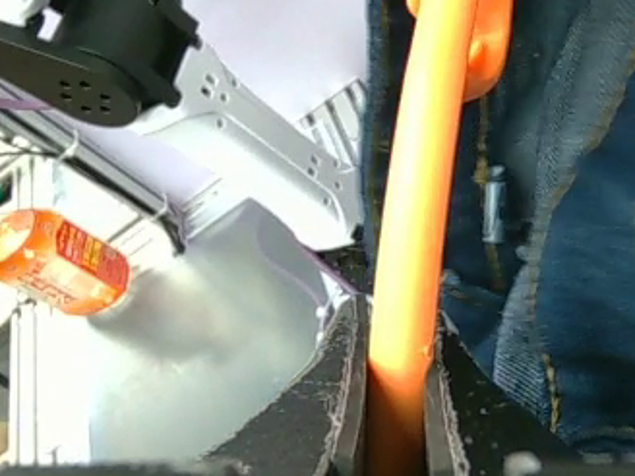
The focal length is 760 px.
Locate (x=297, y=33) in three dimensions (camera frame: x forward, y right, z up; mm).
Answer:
(871, -22, 235)

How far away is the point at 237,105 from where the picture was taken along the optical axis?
0.525m

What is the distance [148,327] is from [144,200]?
0.156m

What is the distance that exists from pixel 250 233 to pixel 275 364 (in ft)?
0.611

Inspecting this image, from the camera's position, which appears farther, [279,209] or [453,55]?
[279,209]

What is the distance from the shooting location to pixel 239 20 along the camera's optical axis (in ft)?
2.764

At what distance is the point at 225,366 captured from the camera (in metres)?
0.834

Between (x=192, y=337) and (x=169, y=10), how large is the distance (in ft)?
1.591

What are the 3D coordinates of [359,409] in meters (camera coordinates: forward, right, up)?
(0.095, 0.005, -0.021)

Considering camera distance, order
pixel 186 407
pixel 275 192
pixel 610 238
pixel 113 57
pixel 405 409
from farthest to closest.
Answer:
pixel 186 407 → pixel 275 192 → pixel 113 57 → pixel 610 238 → pixel 405 409

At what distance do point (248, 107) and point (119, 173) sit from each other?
439mm

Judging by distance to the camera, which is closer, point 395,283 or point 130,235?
point 395,283

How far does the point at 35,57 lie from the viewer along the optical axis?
444mm

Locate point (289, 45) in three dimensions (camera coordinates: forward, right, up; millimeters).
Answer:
(879, -31, 223)

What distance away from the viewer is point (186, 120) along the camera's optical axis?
50.2 cm

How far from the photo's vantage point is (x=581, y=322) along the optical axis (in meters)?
0.146

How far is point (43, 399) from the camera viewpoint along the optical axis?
99.0cm

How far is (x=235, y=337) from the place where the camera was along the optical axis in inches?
33.36

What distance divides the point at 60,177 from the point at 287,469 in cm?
120.8

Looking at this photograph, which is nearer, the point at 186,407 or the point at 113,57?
the point at 113,57

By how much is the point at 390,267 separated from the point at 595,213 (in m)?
0.058

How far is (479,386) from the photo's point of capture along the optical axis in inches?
3.90

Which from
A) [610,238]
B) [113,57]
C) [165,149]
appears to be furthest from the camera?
[165,149]
